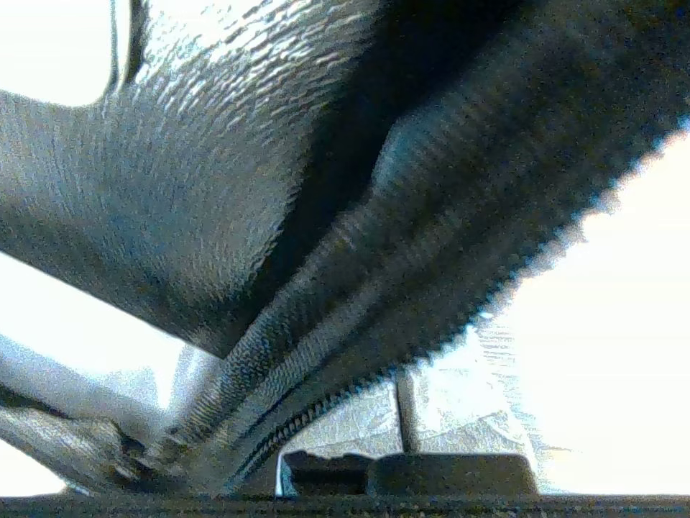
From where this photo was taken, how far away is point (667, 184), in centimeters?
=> ~20.3 centimeters
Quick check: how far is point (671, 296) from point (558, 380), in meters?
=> ~0.103 meters
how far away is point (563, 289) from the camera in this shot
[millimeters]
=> ~260 millimeters
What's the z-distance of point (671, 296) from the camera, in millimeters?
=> ~242 millimeters
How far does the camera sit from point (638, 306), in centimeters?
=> ~25.3 centimeters
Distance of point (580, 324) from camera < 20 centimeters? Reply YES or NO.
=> NO
